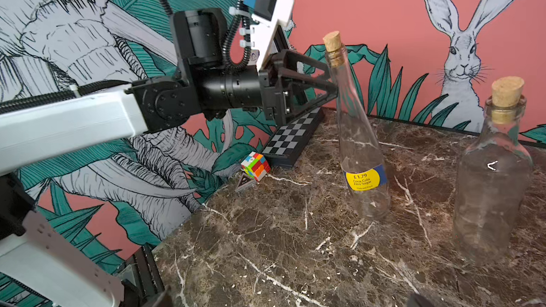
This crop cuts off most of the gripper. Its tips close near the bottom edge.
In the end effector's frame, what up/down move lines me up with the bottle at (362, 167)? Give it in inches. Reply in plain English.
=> The up/down move of the end effector in its own frame that lines it up with the bottle at (362, 167) is 3.5in down.
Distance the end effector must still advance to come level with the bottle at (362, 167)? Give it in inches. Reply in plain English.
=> The gripper's remaining advance to be level with the bottle at (362, 167) is 11.7in.
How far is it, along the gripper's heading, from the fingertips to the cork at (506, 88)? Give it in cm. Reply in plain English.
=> Measured along the approach axis, the fingertips are short of the cork at (506, 88) by 16.1cm.
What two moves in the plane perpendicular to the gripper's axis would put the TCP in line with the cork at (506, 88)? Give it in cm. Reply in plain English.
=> To line the gripper up with the cork at (506, 88) in its own frame, it should move 19.8cm to the right and 5.3cm up.
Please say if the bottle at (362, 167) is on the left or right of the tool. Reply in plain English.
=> To reach the bottle at (362, 167), the hand has to go right.
